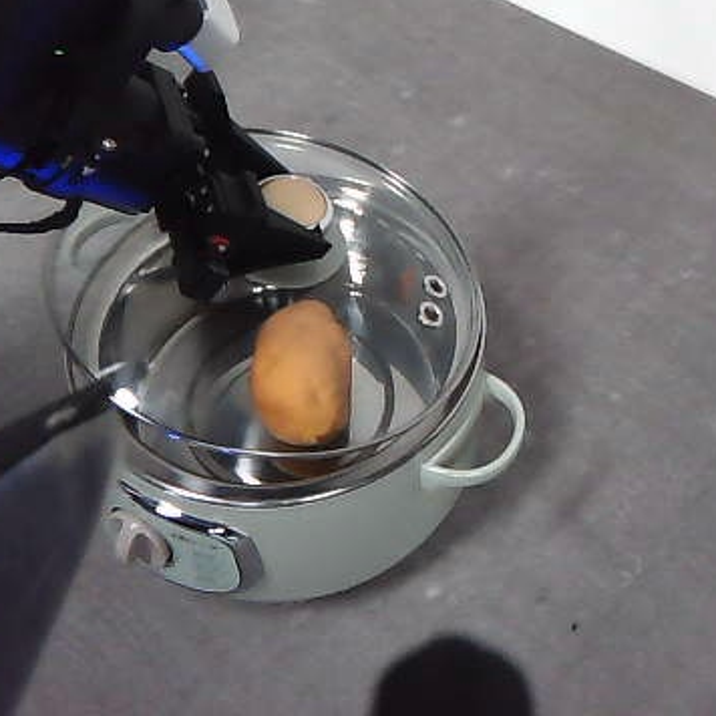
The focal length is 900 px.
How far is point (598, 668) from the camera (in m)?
0.528
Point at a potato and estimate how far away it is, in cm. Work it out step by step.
Location: (304, 375)
Opposite edges: (248, 375), (352, 375)
Apparent size = 352 - 248 = 104 px
Real size: about 6.2 cm
Distance from the camera = focal length * real size / apparent size = 900 * 6.2 / 104 = 53.7 cm
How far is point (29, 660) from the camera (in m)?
0.106
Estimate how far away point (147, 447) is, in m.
0.480
